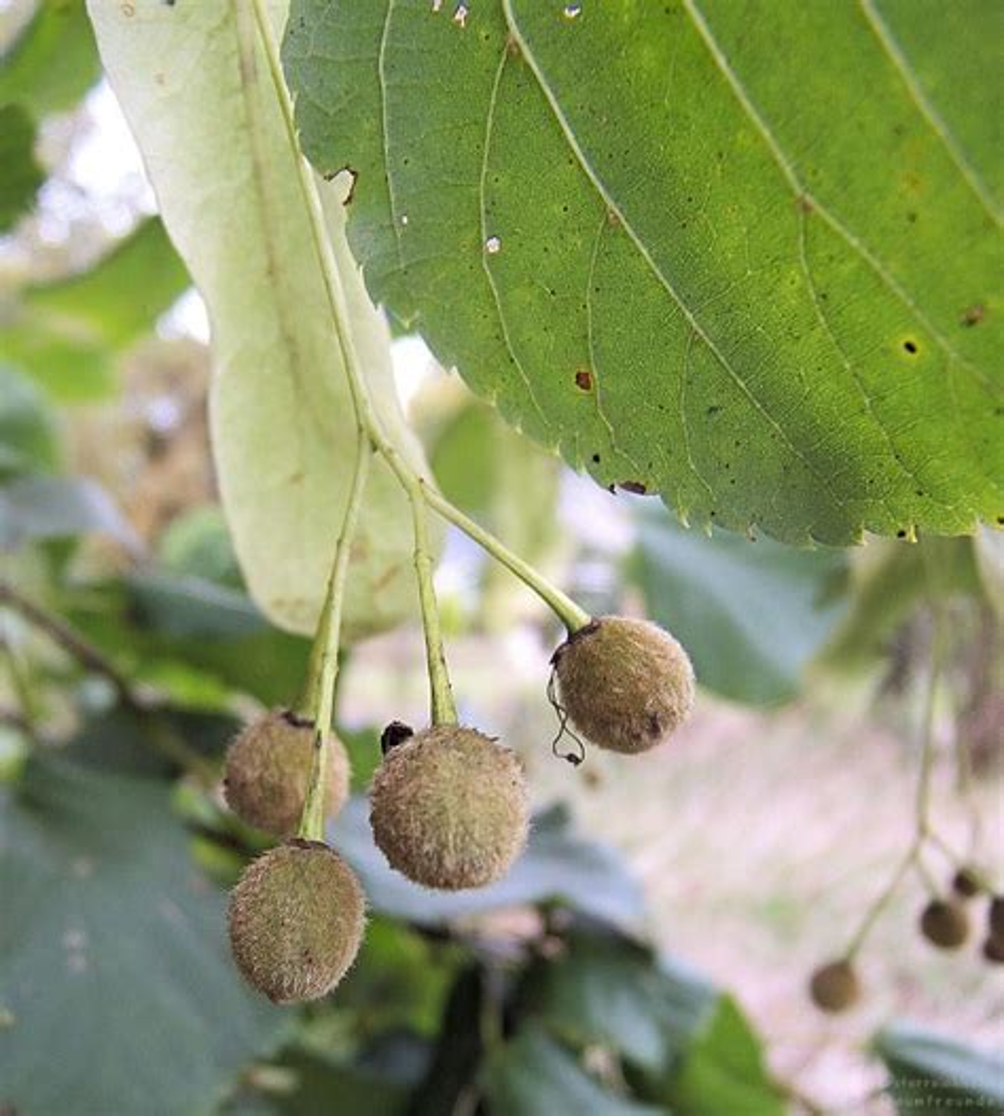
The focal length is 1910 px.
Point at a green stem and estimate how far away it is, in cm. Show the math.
Location: (329, 651)
Opposite edges: (303, 837), (363, 435)
Size in pixels = √((363 - 303)² + (837 - 435)²) = 406 px
Physical size ≈ 2.3 cm
Depth = focal length · physical size / size in pixels = 1910 · 2.3 / 406 = 10.8 cm
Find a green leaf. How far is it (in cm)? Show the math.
Location: (522, 886)
Opposite edges: (329, 839), (636, 886)
Size in pixels = √((636 - 329)² + (886 - 839)²) = 311 px
Physical size ≈ 3.3 cm
Depth = focal length · physical size / size in pixels = 1910 · 3.3 / 311 = 20.3 cm
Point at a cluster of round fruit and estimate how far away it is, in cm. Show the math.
Location: (420, 803)
Opposite edges: (229, 918), (683, 651)
Size in pixels = √((683 - 229)² + (918 - 651)²) = 527 px
Physical size ≈ 2.9 cm
Depth = focal length · physical size / size in pixels = 1910 · 2.9 / 527 = 10.5 cm
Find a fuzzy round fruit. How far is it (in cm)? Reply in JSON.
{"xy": [450, 807], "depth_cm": 10.3}
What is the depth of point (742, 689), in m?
0.216
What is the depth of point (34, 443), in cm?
26.5
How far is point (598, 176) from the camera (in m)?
0.105
